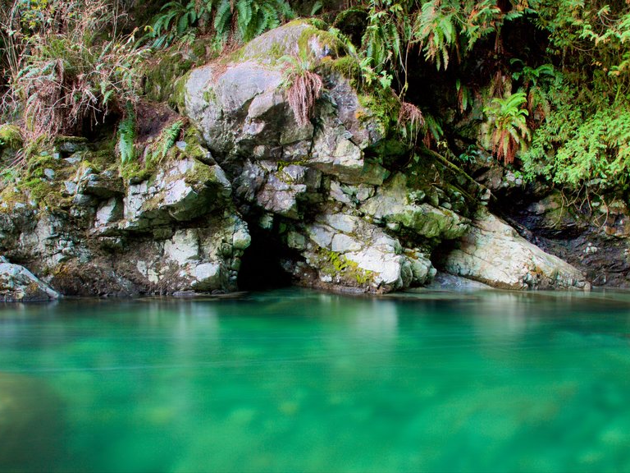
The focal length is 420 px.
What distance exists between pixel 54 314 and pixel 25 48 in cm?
586

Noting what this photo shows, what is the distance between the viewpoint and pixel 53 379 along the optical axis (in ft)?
10.1

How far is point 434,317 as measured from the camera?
17.8 ft

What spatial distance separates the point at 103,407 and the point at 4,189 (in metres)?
6.04

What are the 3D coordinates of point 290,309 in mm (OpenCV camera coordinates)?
(-340, 1034, 5951)

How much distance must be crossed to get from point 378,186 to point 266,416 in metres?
5.91

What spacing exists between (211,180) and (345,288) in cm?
304

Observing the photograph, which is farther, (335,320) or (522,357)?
(335,320)

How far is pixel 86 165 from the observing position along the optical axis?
23.0ft

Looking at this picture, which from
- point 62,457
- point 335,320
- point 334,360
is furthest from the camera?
point 335,320

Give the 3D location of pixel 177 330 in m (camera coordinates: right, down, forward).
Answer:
(-1.52, 1.04, 4.67)

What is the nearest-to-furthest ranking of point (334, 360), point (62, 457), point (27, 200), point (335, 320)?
point (62, 457) < point (334, 360) < point (335, 320) < point (27, 200)

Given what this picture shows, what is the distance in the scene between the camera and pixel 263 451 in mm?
2171

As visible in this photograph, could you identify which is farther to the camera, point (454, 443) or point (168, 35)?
point (168, 35)

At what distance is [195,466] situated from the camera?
2.04m

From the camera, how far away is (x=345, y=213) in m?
7.87

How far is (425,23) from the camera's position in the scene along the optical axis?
746 centimetres

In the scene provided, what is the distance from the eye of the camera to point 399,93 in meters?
8.66

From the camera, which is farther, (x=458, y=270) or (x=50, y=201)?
(x=458, y=270)

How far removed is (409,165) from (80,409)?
6822mm

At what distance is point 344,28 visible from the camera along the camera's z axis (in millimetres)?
8677

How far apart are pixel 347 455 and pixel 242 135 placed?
6122 millimetres

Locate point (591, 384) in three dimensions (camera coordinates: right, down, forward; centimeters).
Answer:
(201, 107, 305)
